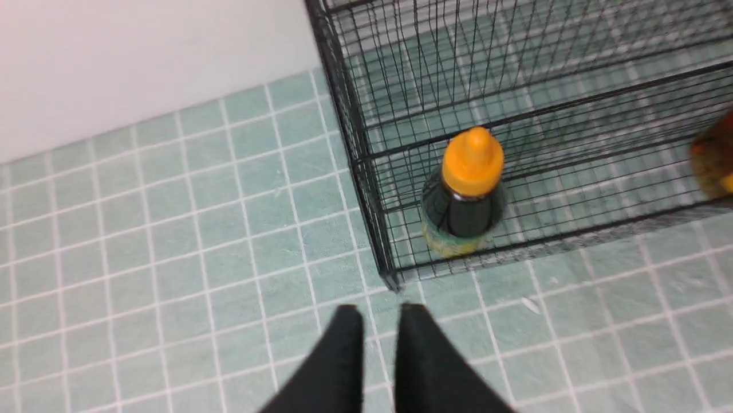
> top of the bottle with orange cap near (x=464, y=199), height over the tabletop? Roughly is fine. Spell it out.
Two hundred twenty-five millimetres.
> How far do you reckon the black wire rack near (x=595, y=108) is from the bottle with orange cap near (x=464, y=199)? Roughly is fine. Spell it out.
Two hundred seventy-eight millimetres.
